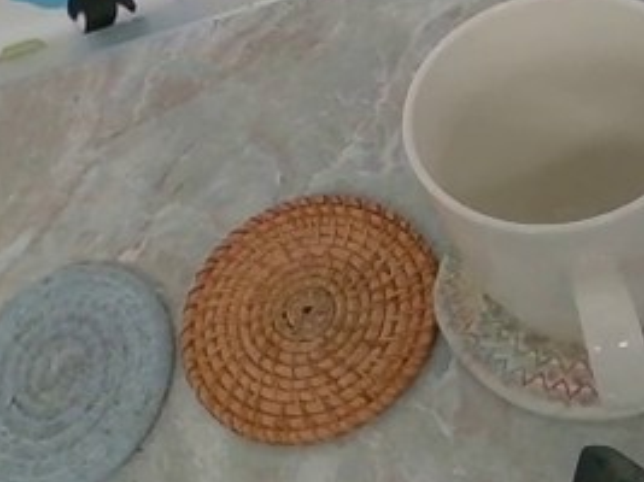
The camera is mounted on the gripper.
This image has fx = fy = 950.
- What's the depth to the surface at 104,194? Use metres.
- The depth is 0.456 m.
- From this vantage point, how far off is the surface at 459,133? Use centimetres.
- Depth: 29.5 cm.
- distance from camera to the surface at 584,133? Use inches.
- It's roughly 12.5 in from the lens.
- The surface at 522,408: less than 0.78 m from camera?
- yes
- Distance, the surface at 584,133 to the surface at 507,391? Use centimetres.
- Roughly 9.0 cm in a straight line.
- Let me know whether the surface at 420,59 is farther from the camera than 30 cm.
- yes
